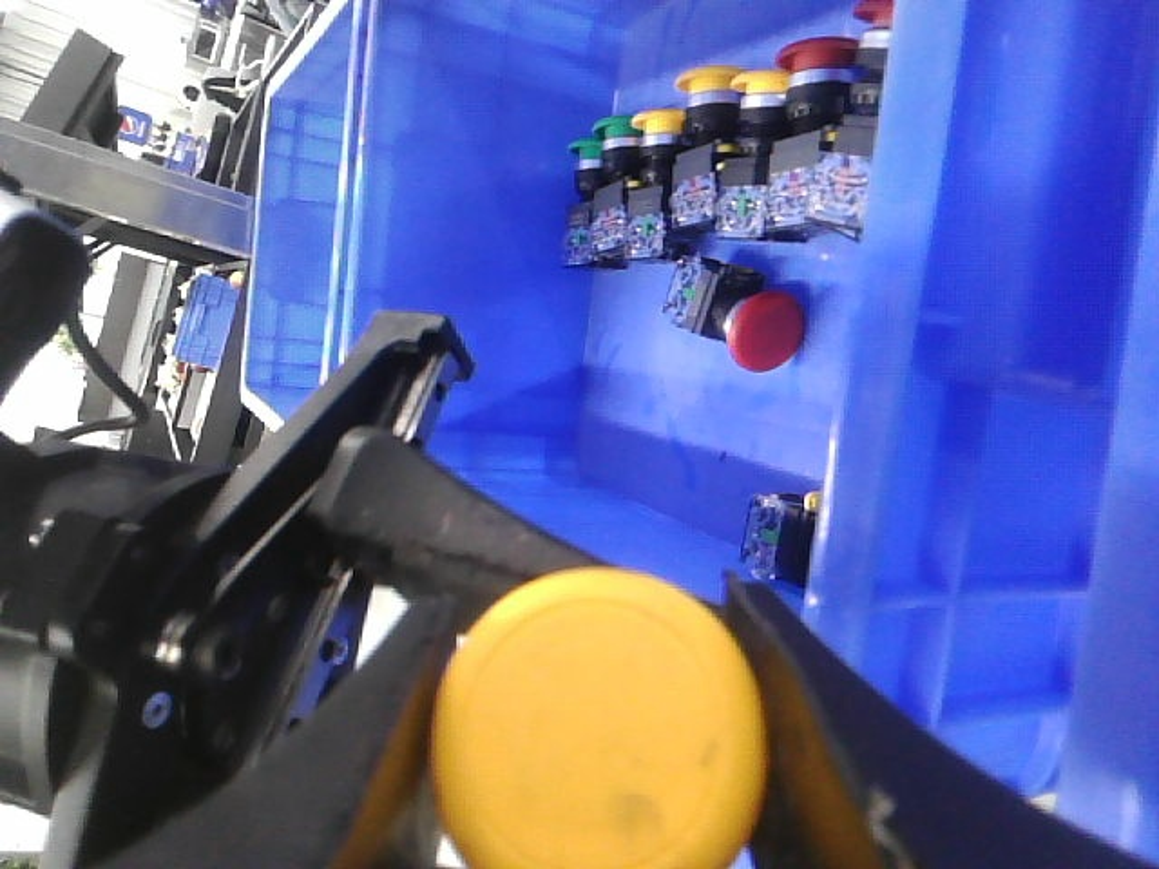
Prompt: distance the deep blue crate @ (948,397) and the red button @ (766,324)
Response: 24.5 centimetres

